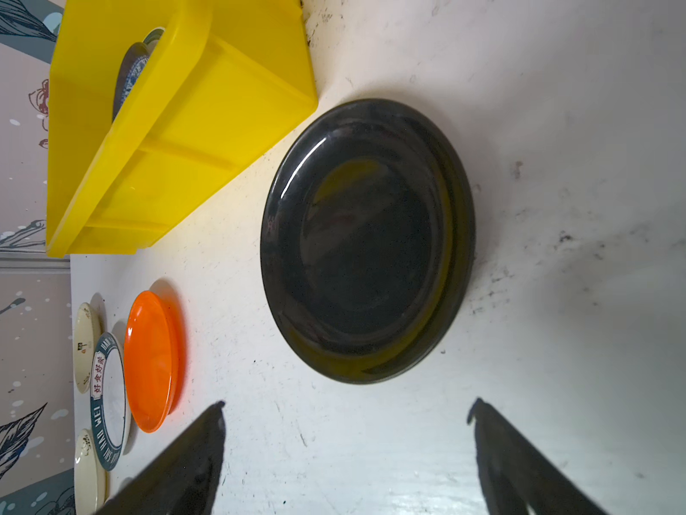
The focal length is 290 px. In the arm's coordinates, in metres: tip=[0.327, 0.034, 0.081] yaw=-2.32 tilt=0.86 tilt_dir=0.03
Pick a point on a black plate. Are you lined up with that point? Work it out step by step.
Black plate: at (367, 231)
Where the gripper would land, going straight down: (437, 371)
Gap right in the picture ≈ -0.040 m
Gap up in the picture ≈ 0.072 m
Picture right, in the arm's axes = (cos(yaw), sin(yaw)) = (cos(-2.32), sin(-2.32)) = (-0.681, -0.732)
Picture up, in the arm's axes = (-sin(yaw), cos(yaw)) = (0.732, -0.681)
Move = gap right × picture right + gap up × picture up = -0.040 × (-0.681, -0.732) + 0.072 × (0.732, -0.681) = (0.080, -0.020) m
New position = tip + move = (0.327, 0.034) + (0.080, -0.020) = (0.407, 0.014) m
Distance to move = √(0.080² + (-0.020)²) = 0.082 m
Lined up (within 0.02 m)? 0.082 ≥ 0.02, so no
